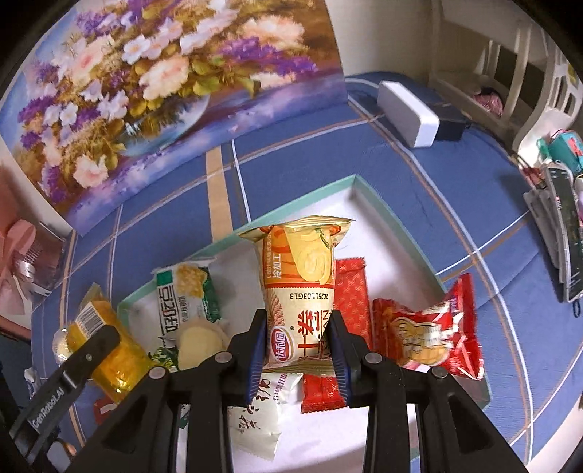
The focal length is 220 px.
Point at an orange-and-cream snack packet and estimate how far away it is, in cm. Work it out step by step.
Location: (296, 251)
Edges: (294, 221), (321, 359)
Size in the image = √((321 − 294)² + (359 − 221)²) = 141 px
Actual size ≈ 7.0 cm
Depth = focal length × actual size ÷ size in the image = 220 × 7.0 ÷ 141 = 10.9 cm
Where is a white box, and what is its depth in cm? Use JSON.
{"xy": [411, 117], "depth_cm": 20.3}
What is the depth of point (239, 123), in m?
0.284
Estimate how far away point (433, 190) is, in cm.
20.3
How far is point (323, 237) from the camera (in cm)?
11.2
